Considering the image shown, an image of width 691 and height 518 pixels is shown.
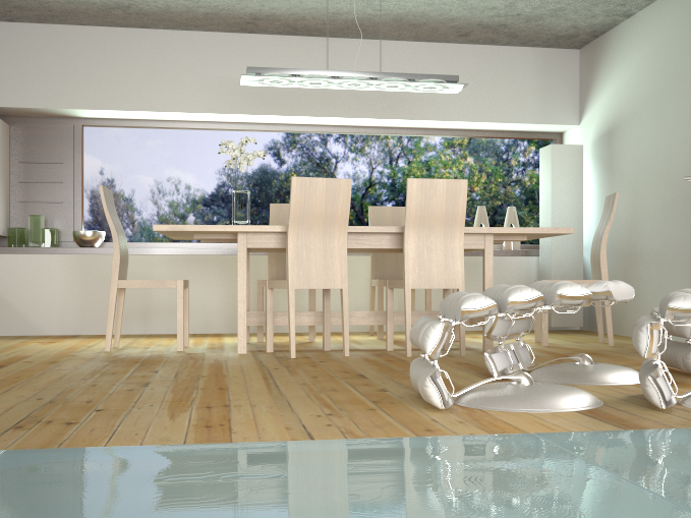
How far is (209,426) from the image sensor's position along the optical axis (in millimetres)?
2720

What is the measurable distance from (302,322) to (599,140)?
10.4 feet

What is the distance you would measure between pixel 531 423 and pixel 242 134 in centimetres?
555

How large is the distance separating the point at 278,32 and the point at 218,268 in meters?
1.98

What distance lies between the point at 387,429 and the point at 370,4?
4.64 metres

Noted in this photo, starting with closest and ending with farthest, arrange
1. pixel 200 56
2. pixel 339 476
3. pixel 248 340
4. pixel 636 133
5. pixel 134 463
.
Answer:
pixel 339 476
pixel 134 463
pixel 248 340
pixel 636 133
pixel 200 56

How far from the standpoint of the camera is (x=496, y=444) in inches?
94.6

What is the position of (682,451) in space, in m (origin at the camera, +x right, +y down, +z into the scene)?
(0.87, 0.50, 2.28)

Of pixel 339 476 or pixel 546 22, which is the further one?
pixel 546 22

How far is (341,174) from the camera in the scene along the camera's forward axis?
7.97m

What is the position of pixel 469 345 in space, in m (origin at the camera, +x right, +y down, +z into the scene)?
(0.83, 0.58, 5.98)

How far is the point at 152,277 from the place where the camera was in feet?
24.0

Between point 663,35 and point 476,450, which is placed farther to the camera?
point 663,35

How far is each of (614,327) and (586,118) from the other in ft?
6.04

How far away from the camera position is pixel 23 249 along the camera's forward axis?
7.17m

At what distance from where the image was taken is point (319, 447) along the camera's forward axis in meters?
2.38

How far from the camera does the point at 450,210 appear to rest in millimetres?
5176

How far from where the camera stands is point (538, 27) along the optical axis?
7.19m

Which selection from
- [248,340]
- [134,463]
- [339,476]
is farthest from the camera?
[248,340]

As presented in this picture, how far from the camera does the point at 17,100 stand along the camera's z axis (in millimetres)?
7189

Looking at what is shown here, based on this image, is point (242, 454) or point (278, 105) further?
point (278, 105)

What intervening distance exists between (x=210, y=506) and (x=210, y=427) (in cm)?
94

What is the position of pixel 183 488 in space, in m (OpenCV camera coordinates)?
(-0.34, 0.49, 1.91)
